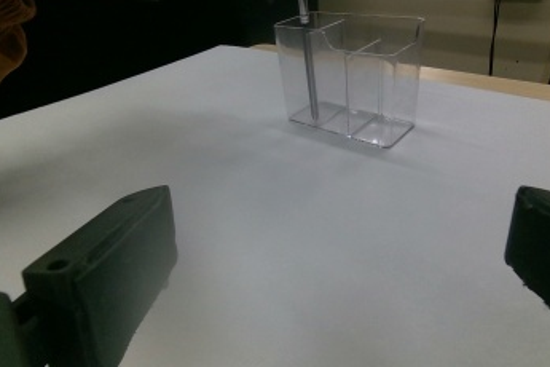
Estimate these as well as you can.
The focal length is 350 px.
**What's the holder's width, in cm? Just the number.**
13.4

**Say how far the pen @ (313, 80) is from the holder @ (378, 72). I need it in cm. Just the number.**
7.2

**How far does the holder lie from the point of view of this shot, in cm? Just the number.**
27.7

**What's the range from the camera to the pen, in cm? Just the number.**
32.7

